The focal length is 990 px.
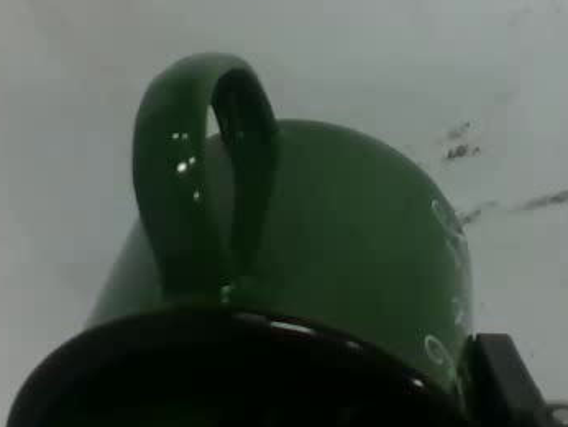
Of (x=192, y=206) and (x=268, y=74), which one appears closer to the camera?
(x=192, y=206)

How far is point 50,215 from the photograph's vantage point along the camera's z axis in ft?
0.982

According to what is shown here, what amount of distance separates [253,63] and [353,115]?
0.103 ft

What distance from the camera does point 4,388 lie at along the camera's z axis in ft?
1.047

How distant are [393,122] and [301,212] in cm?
12.1

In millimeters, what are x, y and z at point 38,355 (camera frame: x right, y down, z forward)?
(-77, 45, 314)

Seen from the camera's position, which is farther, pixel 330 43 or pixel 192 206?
pixel 330 43

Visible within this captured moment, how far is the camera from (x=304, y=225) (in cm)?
15.4

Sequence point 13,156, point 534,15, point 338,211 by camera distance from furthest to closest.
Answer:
point 13,156
point 534,15
point 338,211

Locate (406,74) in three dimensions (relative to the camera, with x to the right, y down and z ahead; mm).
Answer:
(33, -38, 269)

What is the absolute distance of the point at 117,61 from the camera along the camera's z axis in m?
0.282

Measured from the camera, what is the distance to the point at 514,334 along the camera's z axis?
28.2 cm

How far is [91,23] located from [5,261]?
0.260ft

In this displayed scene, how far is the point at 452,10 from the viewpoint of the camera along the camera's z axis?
26.2 centimetres

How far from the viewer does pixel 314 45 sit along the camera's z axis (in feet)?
0.890

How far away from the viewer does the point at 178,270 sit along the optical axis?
0.132 meters

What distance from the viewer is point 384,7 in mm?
265

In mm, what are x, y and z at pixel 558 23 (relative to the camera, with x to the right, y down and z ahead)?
(71, -49, 258)

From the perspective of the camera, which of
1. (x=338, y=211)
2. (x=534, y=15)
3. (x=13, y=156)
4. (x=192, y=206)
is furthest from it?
(x=13, y=156)

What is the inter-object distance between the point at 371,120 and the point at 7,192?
4.41 inches

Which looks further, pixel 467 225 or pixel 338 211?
pixel 467 225

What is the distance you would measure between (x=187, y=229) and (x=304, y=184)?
0.132 ft
